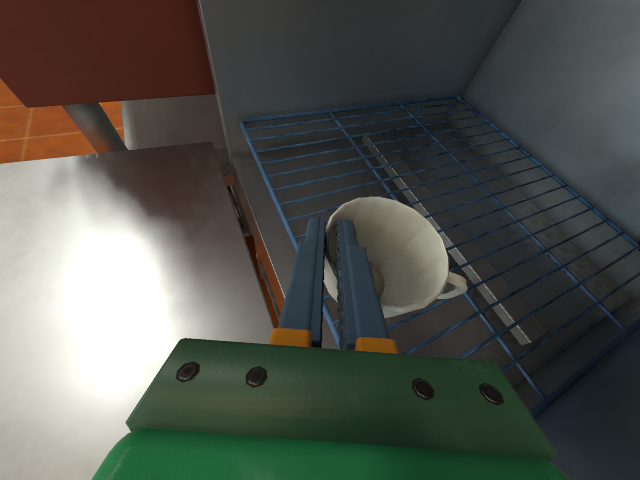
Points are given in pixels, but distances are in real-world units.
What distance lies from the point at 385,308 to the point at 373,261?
85 millimetres

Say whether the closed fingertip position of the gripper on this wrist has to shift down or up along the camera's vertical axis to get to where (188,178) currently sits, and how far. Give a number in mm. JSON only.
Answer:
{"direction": "up", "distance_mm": 99}

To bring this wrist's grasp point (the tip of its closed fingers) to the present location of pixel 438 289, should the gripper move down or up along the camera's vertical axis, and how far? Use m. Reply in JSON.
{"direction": "down", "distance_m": 0.037}

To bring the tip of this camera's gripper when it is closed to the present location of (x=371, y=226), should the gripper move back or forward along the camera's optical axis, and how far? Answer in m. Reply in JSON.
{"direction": "forward", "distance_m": 0.031}

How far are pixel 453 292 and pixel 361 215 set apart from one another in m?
0.09

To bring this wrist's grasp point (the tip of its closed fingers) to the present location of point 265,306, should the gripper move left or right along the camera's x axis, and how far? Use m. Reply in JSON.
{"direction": "left", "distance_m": 0.080}

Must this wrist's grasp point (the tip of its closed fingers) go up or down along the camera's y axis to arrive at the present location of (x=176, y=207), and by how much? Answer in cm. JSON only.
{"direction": "up", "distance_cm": 4.4}

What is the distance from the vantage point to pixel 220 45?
0.34m

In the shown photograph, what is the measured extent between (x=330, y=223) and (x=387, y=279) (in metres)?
0.08

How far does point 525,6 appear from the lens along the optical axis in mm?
479

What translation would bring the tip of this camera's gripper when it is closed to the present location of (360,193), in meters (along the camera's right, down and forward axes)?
(0.076, -0.088, 0.328)

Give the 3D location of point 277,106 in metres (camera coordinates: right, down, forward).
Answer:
(-0.079, -0.250, 0.451)

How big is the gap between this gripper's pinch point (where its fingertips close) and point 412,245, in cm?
6.9

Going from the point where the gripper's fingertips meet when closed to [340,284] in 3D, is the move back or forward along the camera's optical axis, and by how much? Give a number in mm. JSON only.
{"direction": "back", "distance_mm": 63}

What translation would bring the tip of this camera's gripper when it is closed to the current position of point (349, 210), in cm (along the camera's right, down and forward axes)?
(1.4, -1.4, 0.6)

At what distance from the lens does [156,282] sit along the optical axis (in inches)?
12.38

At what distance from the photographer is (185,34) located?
352mm

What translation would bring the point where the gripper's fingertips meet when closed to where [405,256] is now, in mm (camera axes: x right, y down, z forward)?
(63, 21, 29)

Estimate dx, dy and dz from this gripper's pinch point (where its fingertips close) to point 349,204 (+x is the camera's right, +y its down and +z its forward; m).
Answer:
(0.013, -0.017, 0.000)

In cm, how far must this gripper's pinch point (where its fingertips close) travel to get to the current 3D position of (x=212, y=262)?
24.0
